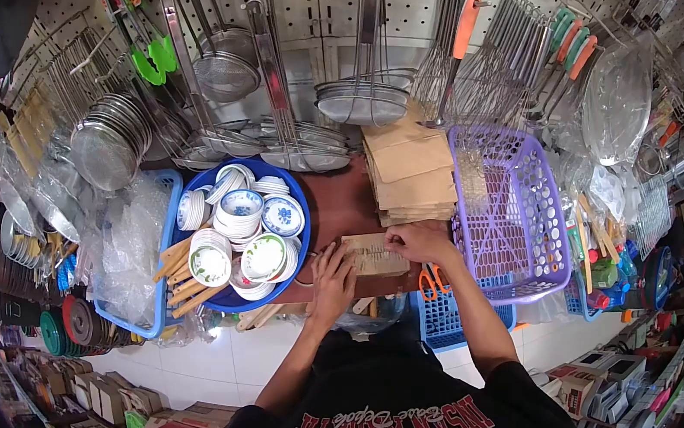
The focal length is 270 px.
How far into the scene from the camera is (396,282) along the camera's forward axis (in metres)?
0.614

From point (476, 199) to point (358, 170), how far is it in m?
0.320

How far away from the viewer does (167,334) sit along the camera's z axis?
2.843 feet

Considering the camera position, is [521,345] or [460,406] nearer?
[460,406]

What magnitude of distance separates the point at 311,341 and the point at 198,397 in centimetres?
153.0

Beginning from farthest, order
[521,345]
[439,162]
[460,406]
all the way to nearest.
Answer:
1. [521,345]
2. [439,162]
3. [460,406]

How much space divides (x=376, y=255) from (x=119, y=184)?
546mm

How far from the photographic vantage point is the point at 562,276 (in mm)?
489

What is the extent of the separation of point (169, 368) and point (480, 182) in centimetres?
203.4

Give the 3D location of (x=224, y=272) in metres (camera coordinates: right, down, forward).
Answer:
(-0.232, 0.116, 0.478)

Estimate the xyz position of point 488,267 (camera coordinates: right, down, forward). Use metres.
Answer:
(0.390, 0.146, 0.623)

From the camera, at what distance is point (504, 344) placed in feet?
1.118

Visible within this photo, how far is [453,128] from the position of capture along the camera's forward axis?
1.938 ft

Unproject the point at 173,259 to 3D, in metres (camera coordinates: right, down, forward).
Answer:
(-0.360, 0.100, 0.480)

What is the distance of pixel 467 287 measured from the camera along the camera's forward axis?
0.397 metres

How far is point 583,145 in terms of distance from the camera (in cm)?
36.1

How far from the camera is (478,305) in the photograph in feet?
1.251

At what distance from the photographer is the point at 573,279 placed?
71.8cm

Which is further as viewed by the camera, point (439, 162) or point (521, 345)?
point (521, 345)

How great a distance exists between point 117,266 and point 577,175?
1.395 m

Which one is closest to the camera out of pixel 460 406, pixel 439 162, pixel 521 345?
pixel 460 406

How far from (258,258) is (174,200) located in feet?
0.878
